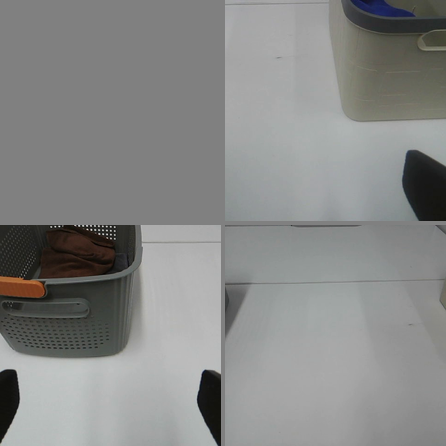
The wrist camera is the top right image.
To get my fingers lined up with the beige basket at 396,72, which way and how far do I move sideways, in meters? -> right 0.120 meters
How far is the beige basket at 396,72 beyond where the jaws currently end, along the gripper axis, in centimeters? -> 21.4 centimeters
